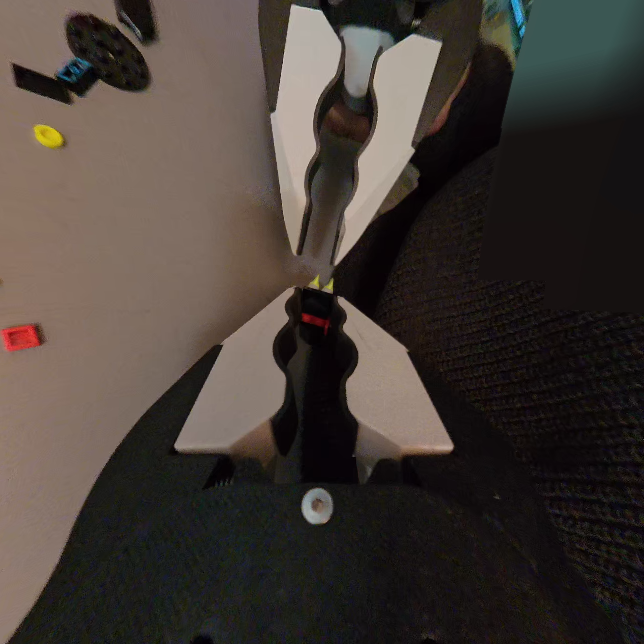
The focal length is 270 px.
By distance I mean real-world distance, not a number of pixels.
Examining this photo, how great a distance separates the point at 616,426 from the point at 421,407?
0.089 meters

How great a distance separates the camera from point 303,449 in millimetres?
168

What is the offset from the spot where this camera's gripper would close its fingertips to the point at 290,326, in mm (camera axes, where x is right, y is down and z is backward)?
(-12, 16, 47)

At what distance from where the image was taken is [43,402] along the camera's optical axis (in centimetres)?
9.8

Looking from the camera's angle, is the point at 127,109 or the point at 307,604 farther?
the point at 127,109

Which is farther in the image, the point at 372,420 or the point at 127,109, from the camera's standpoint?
the point at 127,109

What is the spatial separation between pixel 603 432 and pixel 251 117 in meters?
0.261

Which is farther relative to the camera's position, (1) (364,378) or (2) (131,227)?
(2) (131,227)

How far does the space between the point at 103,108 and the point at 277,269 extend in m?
0.113

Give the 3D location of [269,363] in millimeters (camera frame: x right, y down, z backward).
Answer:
(-17, 13, -88)

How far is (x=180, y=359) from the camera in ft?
0.434

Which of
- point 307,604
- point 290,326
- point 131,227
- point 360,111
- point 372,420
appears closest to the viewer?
point 307,604

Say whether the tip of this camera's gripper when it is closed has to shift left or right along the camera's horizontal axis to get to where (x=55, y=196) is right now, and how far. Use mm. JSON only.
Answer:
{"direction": "left", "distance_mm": 109}

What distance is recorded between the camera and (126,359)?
117mm

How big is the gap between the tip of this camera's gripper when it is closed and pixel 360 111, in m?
0.116

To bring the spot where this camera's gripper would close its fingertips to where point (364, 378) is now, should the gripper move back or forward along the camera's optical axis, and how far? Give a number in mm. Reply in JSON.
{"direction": "back", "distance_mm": 70}

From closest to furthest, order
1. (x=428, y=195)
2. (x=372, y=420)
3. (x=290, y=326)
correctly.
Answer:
(x=372, y=420)
(x=290, y=326)
(x=428, y=195)

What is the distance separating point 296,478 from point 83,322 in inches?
5.34

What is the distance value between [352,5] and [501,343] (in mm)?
171

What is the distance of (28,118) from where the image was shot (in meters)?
0.109

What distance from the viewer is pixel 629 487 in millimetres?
95

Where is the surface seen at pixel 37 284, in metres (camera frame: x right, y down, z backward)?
(-0.108, -0.014, -0.102)

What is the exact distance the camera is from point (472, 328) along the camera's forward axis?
0.152 meters

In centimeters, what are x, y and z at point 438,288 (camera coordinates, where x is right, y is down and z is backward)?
(7.5, -2.1, -17.2)

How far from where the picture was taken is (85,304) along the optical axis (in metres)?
0.111

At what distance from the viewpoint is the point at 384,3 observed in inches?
4.54

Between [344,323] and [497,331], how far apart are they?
0.088 meters
